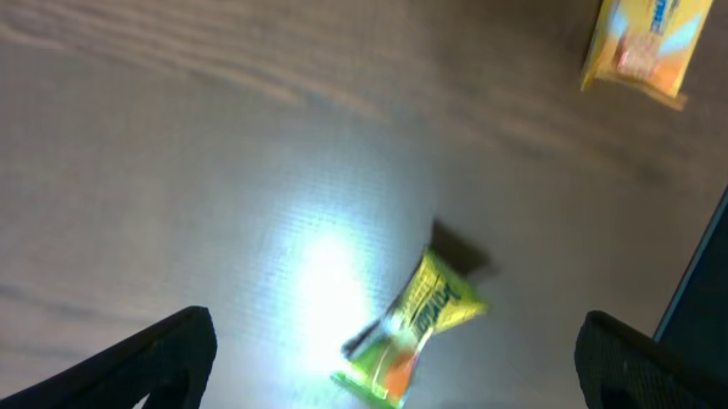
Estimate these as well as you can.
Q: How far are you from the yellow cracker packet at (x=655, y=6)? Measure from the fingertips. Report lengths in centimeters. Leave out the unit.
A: 22.2
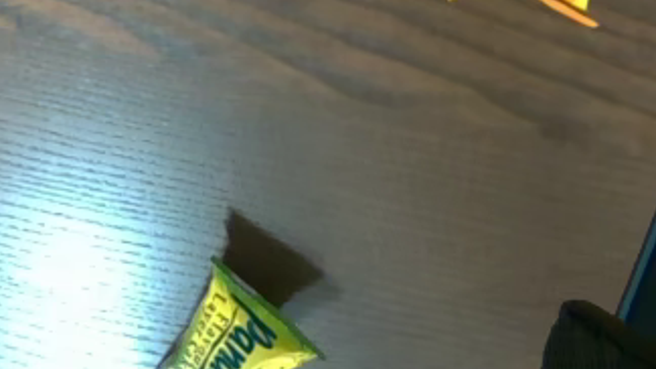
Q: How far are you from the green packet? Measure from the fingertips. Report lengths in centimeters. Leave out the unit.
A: 16.3
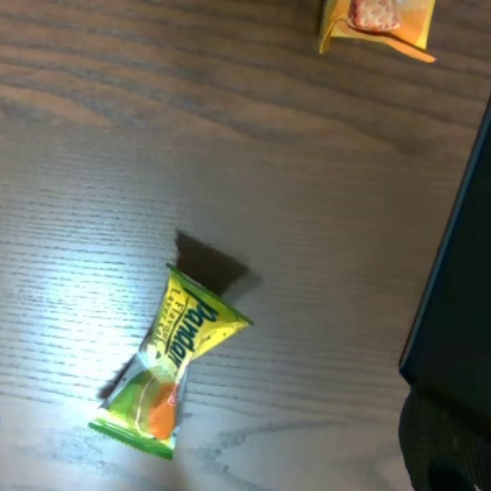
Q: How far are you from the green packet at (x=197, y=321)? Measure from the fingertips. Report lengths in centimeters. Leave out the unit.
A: 14.3
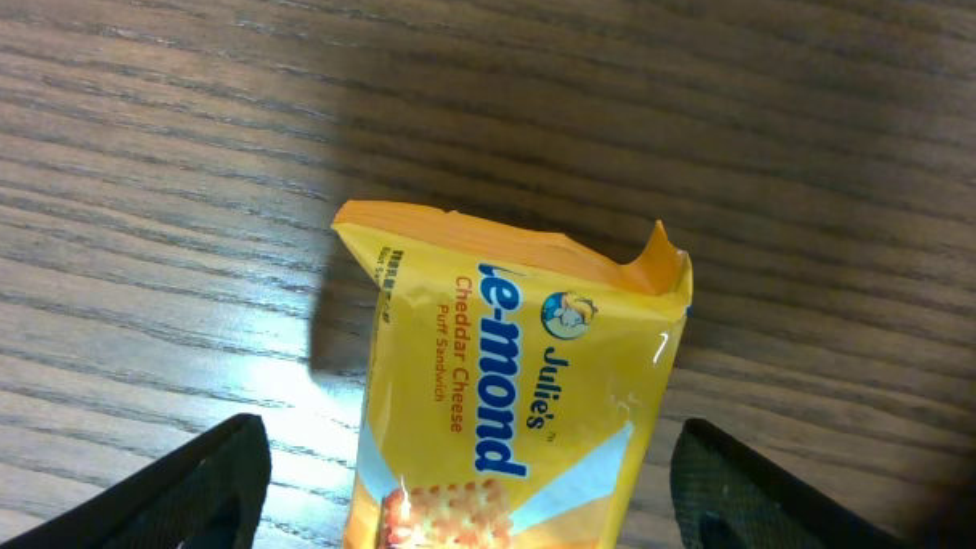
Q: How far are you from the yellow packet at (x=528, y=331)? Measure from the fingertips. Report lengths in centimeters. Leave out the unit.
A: 2.9
